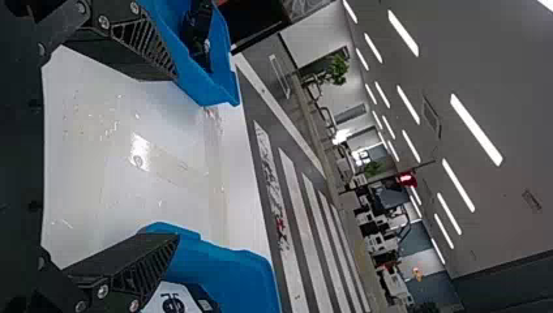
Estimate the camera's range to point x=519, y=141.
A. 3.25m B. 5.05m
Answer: A
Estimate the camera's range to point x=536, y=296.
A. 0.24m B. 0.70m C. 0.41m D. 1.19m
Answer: D
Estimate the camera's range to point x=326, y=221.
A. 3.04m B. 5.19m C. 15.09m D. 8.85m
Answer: B
